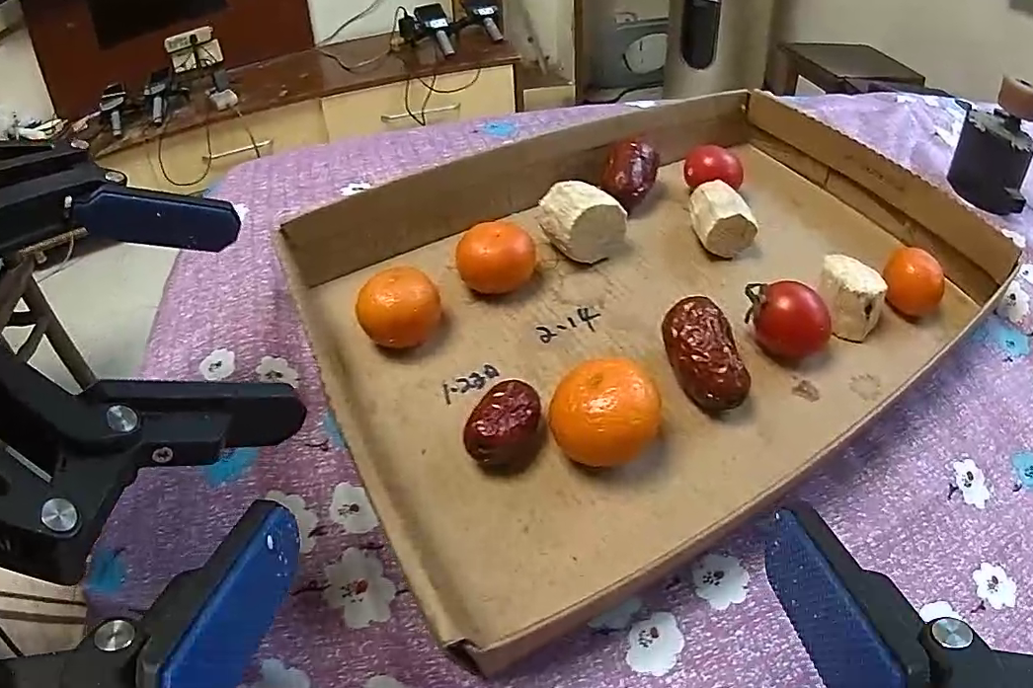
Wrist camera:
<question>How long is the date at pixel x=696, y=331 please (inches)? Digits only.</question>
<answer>1.7</answer>
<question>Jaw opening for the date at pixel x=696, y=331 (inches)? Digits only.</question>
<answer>1.0</answer>
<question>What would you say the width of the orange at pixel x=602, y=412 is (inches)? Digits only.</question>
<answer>1.4</answer>
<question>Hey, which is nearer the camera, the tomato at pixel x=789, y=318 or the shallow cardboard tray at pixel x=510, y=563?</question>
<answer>shallow cardboard tray</answer>
